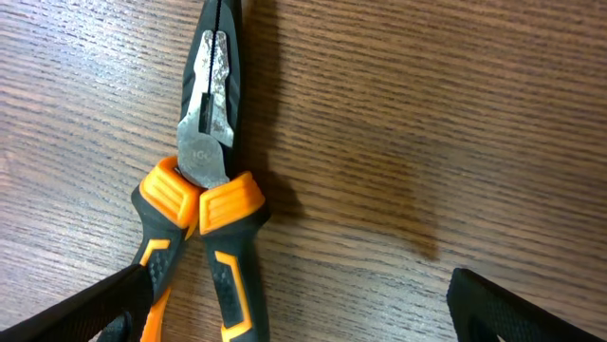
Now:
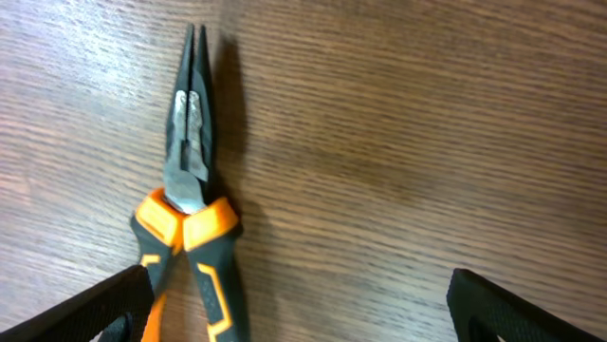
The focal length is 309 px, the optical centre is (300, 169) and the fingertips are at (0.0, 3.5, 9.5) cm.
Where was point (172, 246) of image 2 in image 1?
[185, 227]
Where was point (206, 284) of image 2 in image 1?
[224, 276]
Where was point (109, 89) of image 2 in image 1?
[107, 43]
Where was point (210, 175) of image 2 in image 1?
[235, 141]
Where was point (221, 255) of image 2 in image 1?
[243, 242]
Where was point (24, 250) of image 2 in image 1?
[0, 239]
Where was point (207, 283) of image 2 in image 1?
[225, 275]
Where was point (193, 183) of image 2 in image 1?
[215, 150]
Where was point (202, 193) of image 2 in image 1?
[224, 163]
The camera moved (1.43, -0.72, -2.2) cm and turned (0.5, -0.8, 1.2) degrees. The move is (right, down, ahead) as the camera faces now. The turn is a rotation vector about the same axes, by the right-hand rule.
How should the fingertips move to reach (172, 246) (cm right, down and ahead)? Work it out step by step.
In image 1: (185, 227)
Lens distortion: small
Without the rotation = (185, 227) rotated by (-0.5, 0.8, -1.2) degrees = (191, 232)
Shift in x = 191 - 172 = 19 px
Pixels from centre = 191 - 300 = -109 px
Depth = (focal length * move right - pixels from centre * move ahead) / shift = (309 * 1.43 - (-109) * (-2.2)) / 19 = (441.87 - 239.8) / 19 = 202.07 / 19 = 10.6 cm
Right of the camera = (x - centre x) * depth / focal length = (172 - 300) * 10.6 / 309 = -4.4 cm
Down from the camera = (y - centre y) * depth / focal length = (246 - 169) * 10.6 / 309 = 2.6 cm
From the fingertips = (right, down, depth) - fingertips = (-4.4, 2.6, 10.6) - (0.0, 3.5, 9.5) = (-4.4, -0.9, 1.1) cm
Between the fingers? maybe
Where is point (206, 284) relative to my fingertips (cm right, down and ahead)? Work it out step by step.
In image 1: (224, 276)
Lens distortion: small
Without the rotation = (224, 276) rotated by (-0.5, 0.8, -1.2) degrees = (231, 280)
Shift in x = 231 - 206 = 25 px
Pixels from centre = 231 - 300 = -69 px
Depth = (focal length * move right - pixels from centre * move ahead) / shift = (309 * 1.43 - (-69) * (-2.2)) / 25 = (441.87 - 151.8) / 25 = 290.07 / 25 = 11.6 cm
Right of the camera = (x - centre x) * depth / focal length = (206 - 300) * 11.6 / 309 = -3.5 cm
Down from the camera = (y - centre y) * depth / focal length = (284 - 169) * 11.6 / 309 = 4.3 cm
From the fingertips = (right, down, depth) - fingertips = (-3.5, 4.3, 11.6) - (0.0, 3.5, 9.5) = (-3.5, 0.8, 2.1) cm
Between the fingers? no
